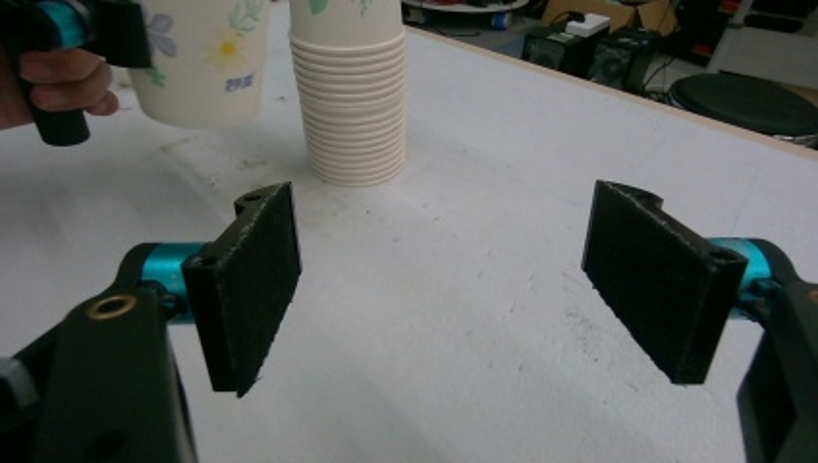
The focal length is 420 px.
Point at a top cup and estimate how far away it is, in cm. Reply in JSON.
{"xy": [330, 24], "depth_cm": 22.6}
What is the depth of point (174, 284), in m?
0.078
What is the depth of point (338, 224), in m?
0.264
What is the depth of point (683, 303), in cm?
7.8
